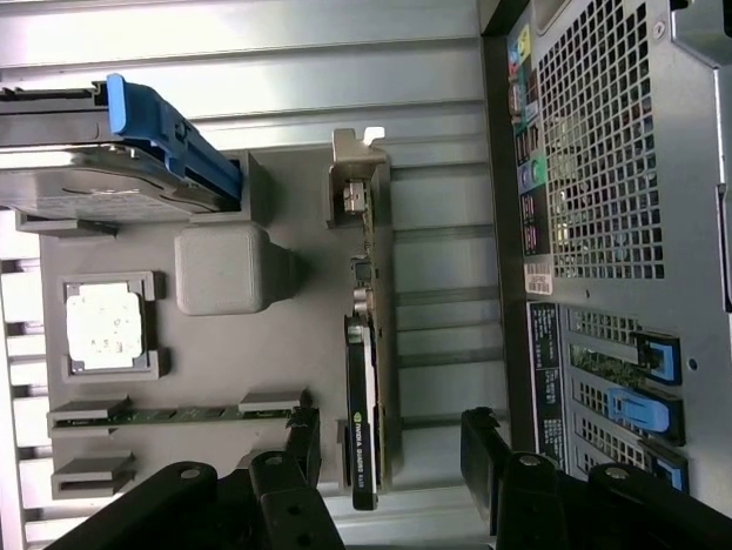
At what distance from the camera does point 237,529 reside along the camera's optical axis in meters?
0.093

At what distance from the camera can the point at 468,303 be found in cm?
29.4

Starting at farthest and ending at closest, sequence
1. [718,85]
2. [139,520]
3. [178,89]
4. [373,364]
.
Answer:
[178,89] → [373,364] → [718,85] → [139,520]

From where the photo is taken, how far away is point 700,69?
0.131 m

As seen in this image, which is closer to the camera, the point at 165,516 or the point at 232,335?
the point at 165,516

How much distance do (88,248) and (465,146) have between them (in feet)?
0.801

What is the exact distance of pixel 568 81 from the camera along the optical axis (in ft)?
0.694

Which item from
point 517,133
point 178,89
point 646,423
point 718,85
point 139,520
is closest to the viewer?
point 139,520

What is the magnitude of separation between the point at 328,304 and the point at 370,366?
8.5cm

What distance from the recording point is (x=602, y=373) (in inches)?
9.18

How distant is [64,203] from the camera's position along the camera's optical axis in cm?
20.3

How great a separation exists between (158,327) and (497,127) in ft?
0.787

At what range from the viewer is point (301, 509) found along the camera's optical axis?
0.082 meters

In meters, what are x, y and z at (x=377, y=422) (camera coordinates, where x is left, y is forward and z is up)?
(-0.006, 0.215, -0.069)

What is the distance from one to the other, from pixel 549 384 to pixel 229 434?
0.654 ft

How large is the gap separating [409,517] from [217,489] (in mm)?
234

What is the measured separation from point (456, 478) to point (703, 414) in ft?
0.604

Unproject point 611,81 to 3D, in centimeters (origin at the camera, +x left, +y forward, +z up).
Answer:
(-9.3, 17.5, 7.3)

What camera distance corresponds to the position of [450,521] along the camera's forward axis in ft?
0.966

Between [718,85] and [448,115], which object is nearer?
[718,85]

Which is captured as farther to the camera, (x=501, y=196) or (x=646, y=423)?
(x=501, y=196)

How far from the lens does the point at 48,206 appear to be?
205 mm

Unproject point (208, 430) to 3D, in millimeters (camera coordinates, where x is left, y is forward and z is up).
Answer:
(99, 287, -98)
